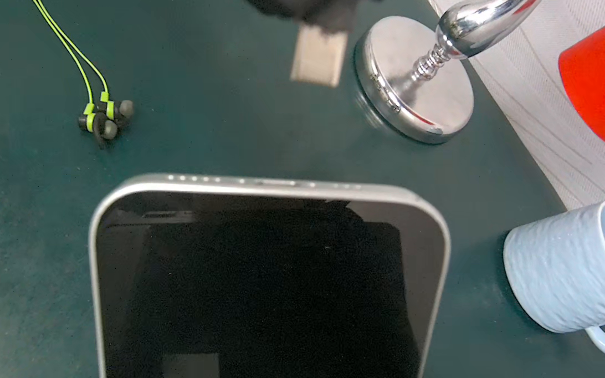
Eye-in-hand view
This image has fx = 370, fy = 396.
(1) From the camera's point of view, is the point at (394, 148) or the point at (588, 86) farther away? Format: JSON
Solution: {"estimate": "point at (394, 148)"}
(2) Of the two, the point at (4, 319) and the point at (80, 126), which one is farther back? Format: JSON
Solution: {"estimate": "point at (80, 126)"}
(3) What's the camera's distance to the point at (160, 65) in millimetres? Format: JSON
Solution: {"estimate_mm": 311}
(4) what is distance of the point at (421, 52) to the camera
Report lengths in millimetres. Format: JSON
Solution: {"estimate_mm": 476}
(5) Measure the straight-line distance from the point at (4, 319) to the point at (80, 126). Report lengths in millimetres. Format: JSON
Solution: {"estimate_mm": 127}
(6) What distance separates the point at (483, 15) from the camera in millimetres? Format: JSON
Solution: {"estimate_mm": 366}
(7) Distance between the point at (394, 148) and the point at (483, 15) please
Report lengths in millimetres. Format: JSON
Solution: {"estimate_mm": 132}
